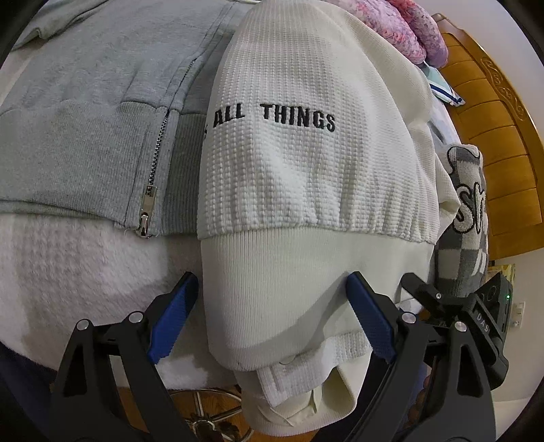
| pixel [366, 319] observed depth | 8.5 cm. |
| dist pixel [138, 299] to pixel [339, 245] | 11.3 cm. |
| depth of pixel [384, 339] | 6.5 cm. |
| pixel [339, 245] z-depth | 10.5 cm. |
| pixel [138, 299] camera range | 9.2 cm. |
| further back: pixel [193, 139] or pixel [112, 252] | Pixel [193, 139]. |
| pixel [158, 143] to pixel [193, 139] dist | 2.1 cm. |
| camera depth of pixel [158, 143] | 10.2 cm. |
